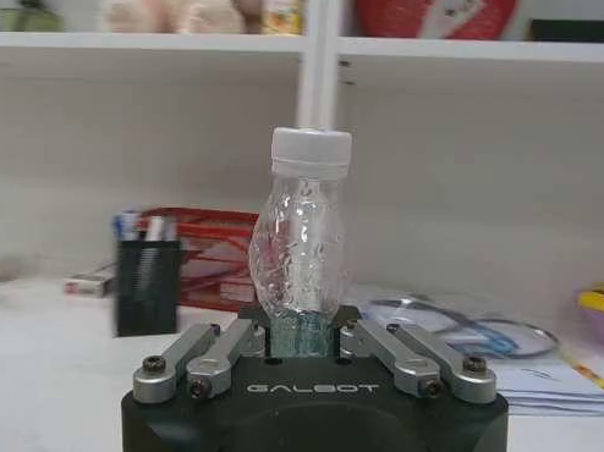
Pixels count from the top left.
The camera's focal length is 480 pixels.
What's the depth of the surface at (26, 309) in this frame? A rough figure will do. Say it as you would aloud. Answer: fifty-eight centimetres
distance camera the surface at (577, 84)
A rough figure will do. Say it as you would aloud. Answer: fifty-nine centimetres
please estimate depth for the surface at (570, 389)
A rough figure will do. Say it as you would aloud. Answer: forty-seven centimetres
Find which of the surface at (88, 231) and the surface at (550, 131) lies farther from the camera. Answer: the surface at (88, 231)
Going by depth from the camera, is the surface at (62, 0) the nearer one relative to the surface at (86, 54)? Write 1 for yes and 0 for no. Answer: 0
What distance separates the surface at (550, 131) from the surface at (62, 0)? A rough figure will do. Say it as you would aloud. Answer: eighty-two centimetres
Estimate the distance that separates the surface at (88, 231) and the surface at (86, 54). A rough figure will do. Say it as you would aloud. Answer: thirty-six centimetres
